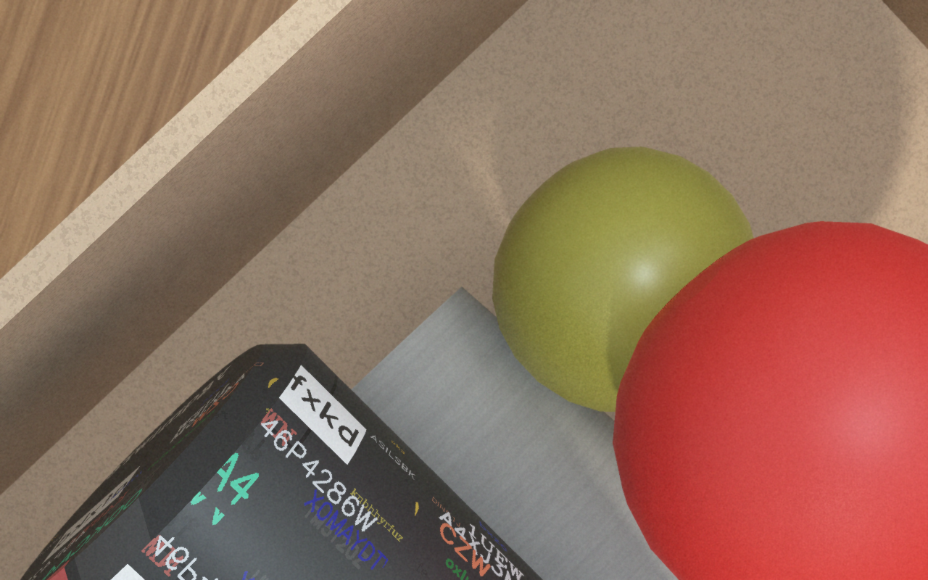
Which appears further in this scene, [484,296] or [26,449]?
[484,296]

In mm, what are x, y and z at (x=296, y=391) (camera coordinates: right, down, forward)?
(-30, 18, 279)

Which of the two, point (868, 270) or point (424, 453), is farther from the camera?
point (424, 453)

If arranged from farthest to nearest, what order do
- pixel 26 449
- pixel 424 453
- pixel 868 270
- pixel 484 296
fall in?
pixel 484 296 → pixel 26 449 → pixel 424 453 → pixel 868 270

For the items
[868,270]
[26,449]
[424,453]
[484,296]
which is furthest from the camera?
[484,296]

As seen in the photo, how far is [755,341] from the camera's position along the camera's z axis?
26.8 cm

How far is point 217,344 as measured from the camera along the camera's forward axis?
412mm

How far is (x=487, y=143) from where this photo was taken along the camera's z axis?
1.352 feet

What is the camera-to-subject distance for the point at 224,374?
311 mm

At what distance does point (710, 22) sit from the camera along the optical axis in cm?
41.2

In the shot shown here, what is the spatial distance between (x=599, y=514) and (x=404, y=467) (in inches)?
2.94

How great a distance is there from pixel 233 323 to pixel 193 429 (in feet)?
0.438

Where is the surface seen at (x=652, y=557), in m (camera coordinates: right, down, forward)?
(0.043, 0.061, 0.349)

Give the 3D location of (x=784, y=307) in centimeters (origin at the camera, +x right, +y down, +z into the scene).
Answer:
(5.6, 0.3, 26.9)

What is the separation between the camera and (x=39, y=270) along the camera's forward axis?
0.245m

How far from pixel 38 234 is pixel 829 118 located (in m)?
0.216

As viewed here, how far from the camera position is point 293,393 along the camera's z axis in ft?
0.912

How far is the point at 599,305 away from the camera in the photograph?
325mm

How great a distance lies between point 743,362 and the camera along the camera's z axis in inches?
10.52

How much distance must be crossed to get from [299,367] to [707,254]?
9.6 centimetres

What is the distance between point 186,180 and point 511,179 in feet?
0.533

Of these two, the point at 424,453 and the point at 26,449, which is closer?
the point at 424,453

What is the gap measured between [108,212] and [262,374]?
50 millimetres
